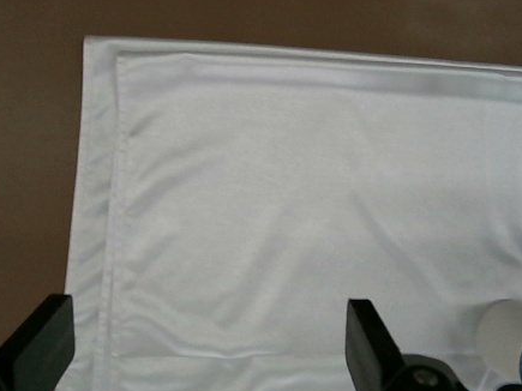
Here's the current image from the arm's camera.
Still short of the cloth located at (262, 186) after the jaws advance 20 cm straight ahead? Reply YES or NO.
YES
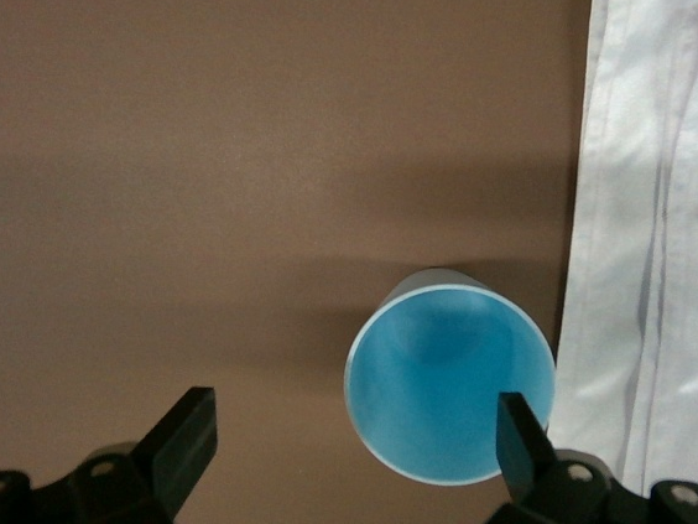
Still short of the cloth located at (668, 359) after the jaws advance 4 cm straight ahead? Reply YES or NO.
YES
